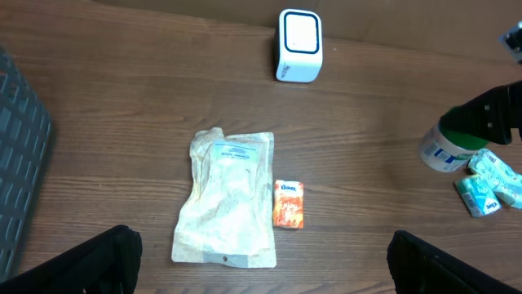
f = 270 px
**OK, so which way does the pale pouch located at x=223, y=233 need to be slid to line up with the gripper, left or right in this view?**
Right.

**Is the hand placed to the left of the packet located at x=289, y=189? True or false?**
True.

